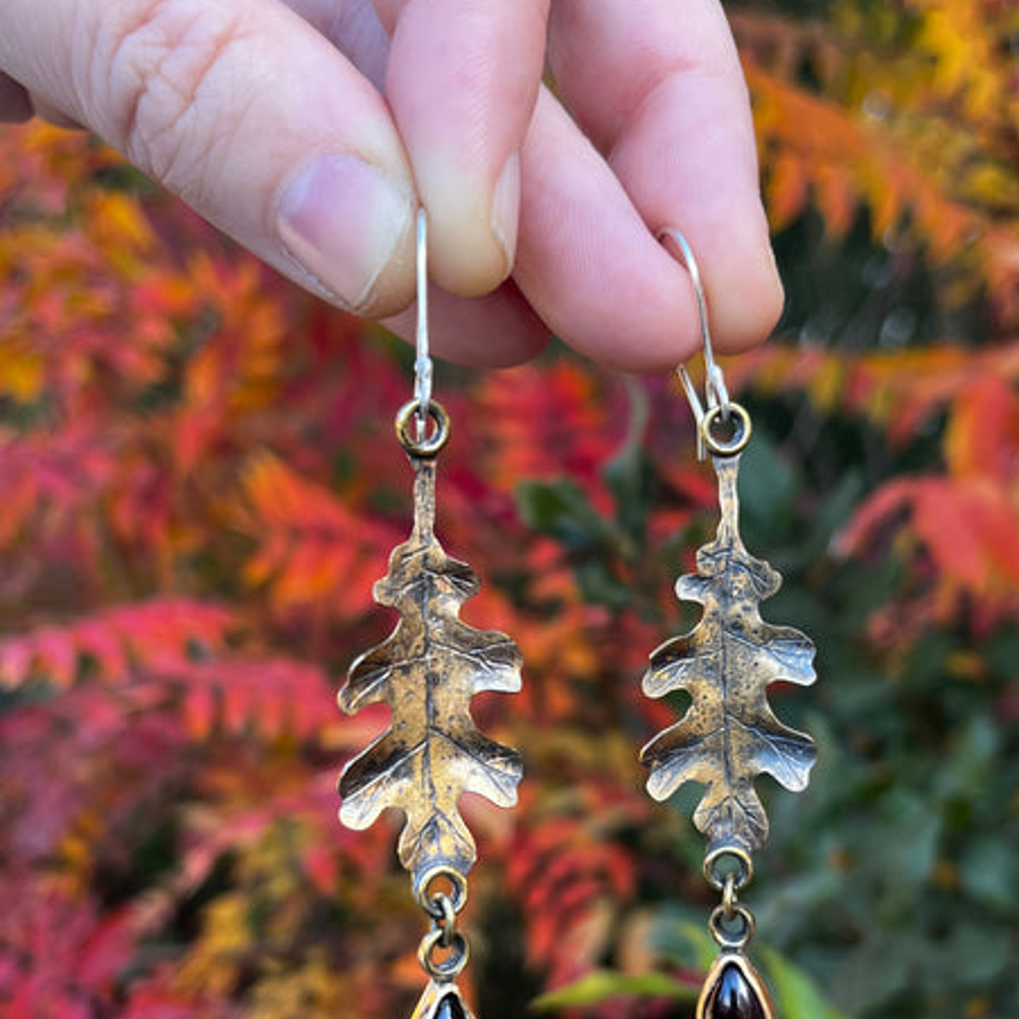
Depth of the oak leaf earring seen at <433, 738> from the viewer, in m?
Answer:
Roughly 0.153 meters
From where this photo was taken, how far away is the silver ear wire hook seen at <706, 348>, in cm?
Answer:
Roughly 17.2 centimeters
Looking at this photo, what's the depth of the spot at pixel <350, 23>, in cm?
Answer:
Roughly 19.6 centimeters
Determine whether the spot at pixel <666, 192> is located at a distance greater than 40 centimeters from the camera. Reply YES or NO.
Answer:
NO
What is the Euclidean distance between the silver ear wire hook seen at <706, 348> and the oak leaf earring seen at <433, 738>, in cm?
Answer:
Roughly 4.7 centimeters
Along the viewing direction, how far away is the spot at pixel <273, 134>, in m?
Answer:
Roughly 0.161 meters
